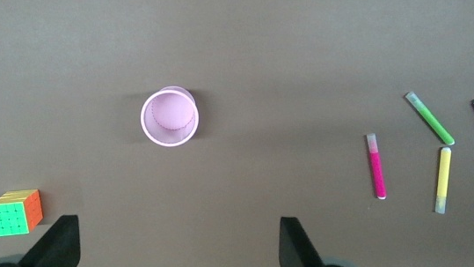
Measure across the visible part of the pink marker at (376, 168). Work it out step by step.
True size ≈ 13.1 cm
Edges: (370, 134), (382, 198)
Size in the image = √((382 − 370)² + (198 − 134)²) = 65 px
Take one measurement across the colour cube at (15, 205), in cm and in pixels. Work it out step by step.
True size ≈ 7.7 cm
Edges: (13, 191), (19, 233)
Size in the image = √((19 − 13)² + (233 − 191)²) = 42 px
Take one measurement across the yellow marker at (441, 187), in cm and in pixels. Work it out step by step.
True size ≈ 13.5 cm
Edges: (439, 213), (446, 147)
Size in the image = √((446 − 439)² + (213 − 147)²) = 66 px
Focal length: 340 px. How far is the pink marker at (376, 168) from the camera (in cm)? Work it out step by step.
Distance = focal length × true size / size in the image = 340 × 13.1 / 65 = 68.5 cm
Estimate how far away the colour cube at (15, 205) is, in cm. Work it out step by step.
Distance = focal length × true size / size in the image = 340 × 7.7 / 42 = 62.3 cm
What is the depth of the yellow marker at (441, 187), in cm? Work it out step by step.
Distance = focal length × true size / size in the image = 340 × 13.5 / 66 = 69.5 cm
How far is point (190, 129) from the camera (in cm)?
57.2
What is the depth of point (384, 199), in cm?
66.9
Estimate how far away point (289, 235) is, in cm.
13.3
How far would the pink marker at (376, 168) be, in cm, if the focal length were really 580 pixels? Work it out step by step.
Distance = focal length × true size / size in the image = 580 × 13.1 / 65 = 116.9 cm
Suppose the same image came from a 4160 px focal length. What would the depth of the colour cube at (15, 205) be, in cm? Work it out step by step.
Distance = focal length × true size / size in the image = 4160 × 7.7 / 42 = 762.7 cm
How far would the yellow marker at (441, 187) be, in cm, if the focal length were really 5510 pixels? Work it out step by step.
Distance = focal length × true size / size in the image = 5510 × 13.5 / 66 = 1127.0 cm
